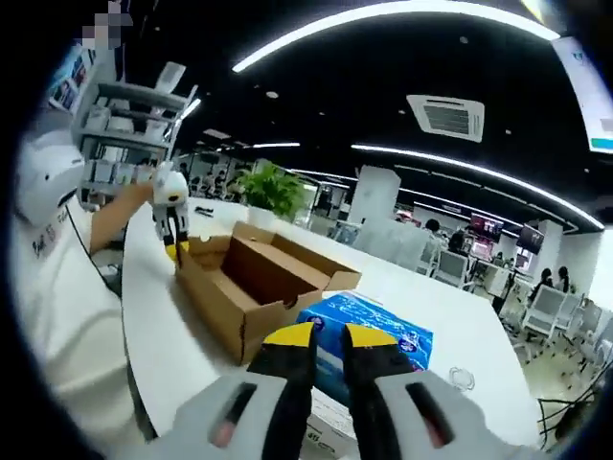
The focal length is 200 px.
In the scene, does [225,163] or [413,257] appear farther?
[225,163]

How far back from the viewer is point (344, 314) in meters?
0.20

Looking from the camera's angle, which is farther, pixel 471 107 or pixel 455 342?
pixel 471 107

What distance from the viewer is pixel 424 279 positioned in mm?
935

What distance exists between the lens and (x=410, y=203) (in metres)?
5.51

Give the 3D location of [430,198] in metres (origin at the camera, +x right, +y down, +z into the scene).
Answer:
(3.068, -0.991, 5.141)

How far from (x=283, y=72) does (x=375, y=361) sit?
3205 mm

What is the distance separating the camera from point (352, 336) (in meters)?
0.09

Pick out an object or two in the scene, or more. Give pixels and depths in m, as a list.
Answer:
- green potted plant [270, 190]: 0.903 m

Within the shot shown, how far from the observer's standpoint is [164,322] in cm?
21.8

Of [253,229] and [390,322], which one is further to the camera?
[253,229]

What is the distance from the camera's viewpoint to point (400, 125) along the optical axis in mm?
2841

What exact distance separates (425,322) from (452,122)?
2.61m

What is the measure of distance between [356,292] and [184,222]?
0.49m

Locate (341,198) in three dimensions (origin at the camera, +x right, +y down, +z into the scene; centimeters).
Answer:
(54.7, -103.1, 594.3)

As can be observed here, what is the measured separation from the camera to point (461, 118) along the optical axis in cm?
173.2

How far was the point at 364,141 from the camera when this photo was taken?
158.67 inches

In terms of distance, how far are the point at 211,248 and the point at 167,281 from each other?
138mm
